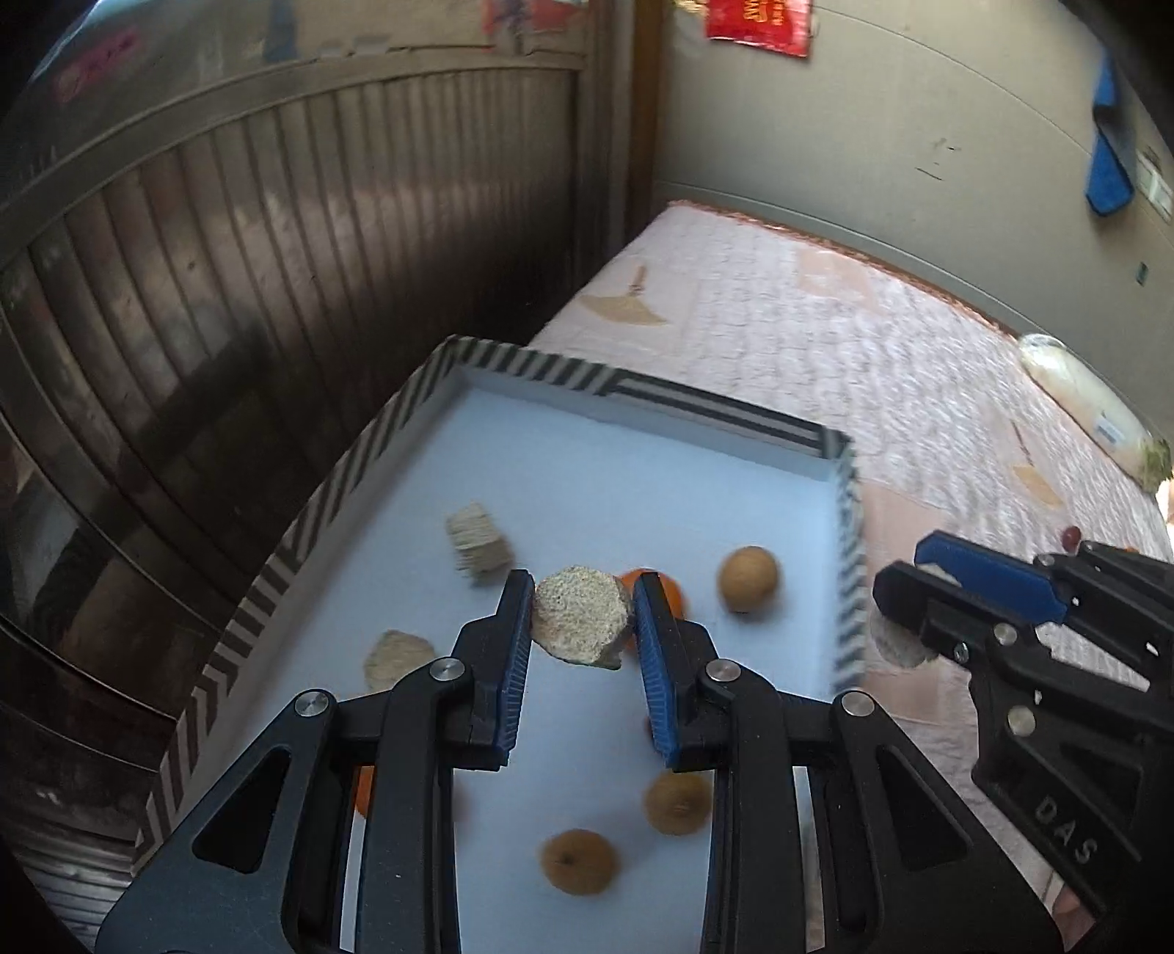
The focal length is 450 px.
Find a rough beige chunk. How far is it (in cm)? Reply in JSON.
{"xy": [582, 615], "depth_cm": 11.1}
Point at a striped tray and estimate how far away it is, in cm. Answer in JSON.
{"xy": [331, 485], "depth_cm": 17.5}
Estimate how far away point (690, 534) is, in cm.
20.2
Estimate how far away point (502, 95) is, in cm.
30.6
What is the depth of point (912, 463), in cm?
23.8
